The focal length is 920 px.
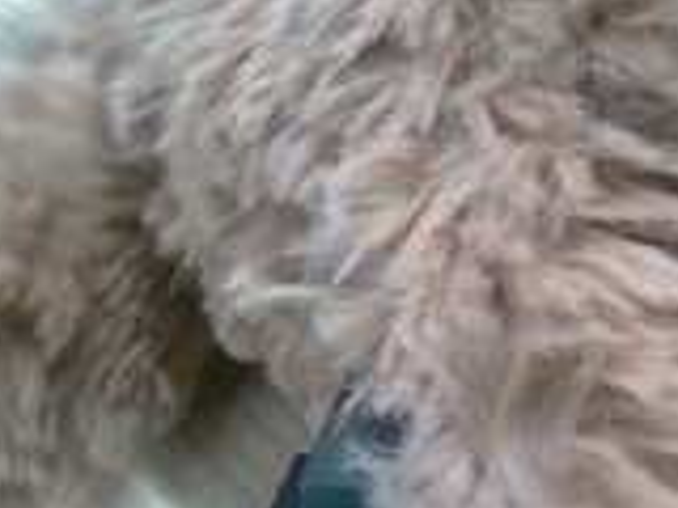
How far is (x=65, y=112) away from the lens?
0.133 meters

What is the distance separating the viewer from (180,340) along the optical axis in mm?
139

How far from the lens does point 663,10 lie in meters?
0.070

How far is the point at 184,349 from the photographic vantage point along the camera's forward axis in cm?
14.0

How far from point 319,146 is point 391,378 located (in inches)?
0.91

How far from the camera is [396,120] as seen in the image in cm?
8.0

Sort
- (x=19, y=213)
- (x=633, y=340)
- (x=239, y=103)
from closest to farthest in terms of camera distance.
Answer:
(x=633, y=340)
(x=239, y=103)
(x=19, y=213)

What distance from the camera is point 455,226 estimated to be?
7.4 centimetres

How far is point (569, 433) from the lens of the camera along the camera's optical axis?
6.5cm

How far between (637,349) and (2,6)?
26.3cm

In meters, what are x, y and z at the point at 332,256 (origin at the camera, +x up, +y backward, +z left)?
(0.000, -0.079, 0.000)

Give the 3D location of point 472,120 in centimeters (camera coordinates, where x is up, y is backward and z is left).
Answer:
(1.1, -7.6, -1.1)

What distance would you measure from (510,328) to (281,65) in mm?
34

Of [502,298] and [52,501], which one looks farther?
[52,501]

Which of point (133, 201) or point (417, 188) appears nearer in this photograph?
point (417, 188)

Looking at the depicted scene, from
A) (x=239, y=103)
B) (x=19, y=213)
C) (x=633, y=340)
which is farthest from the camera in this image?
(x=19, y=213)

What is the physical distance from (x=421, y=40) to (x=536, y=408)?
0.106 feet

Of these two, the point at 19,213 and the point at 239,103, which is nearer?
the point at 239,103

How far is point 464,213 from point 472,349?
0.038ft

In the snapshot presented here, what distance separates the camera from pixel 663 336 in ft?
0.216

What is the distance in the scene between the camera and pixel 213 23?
0.095m

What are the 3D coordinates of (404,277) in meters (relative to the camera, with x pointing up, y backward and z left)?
(-0.002, -0.074, -0.005)
